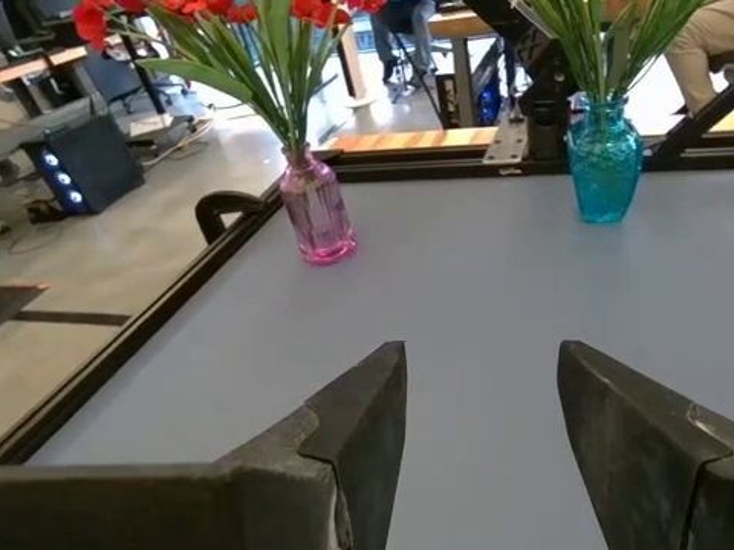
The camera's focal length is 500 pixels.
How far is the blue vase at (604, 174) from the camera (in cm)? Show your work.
Physical size: about 12.0 cm
Opposite edges: (604, 103), (604, 222)
Apparent size = 222 - 103 = 119 px
Depth = focal length * physical size / apparent size = 500 * 12.0 / 119 = 50.4 cm
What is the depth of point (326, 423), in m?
0.07
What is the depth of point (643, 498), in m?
0.07
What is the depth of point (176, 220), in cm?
283.7
